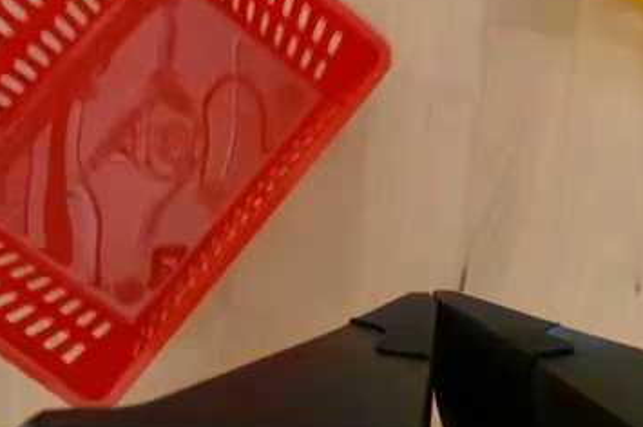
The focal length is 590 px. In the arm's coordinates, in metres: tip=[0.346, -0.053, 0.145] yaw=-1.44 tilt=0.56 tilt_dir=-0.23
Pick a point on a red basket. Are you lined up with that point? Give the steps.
Red basket: pixel (75, 142)
Spot straight below the gripper: (325, 320)
Offset right in the picture ≈ -0.104 m
Offset up in the picture ≈ 0.070 m
Picture right, in the arm's axes = (cos(yaw), sin(yaw)) = (cos(-1.44), sin(-1.44)) = (0.130, -0.991)
Picture up, in the arm's axes = (-sin(yaw), cos(yaw)) = (0.991, 0.130)
Move = offset right × picture right + offset up × picture up = -0.104 × (0.130, -0.991) + 0.070 × (0.991, 0.130) = (0.056, 0.112) m
Goal = tip + move = (0.346, -0.053) + (0.056, 0.112) = (0.402, 0.059) m
Length of the move = √(0.056² + 0.112²) = 0.125 m
Lined up (within 0.02 m)? 0.125 ≥ 0.02, so no
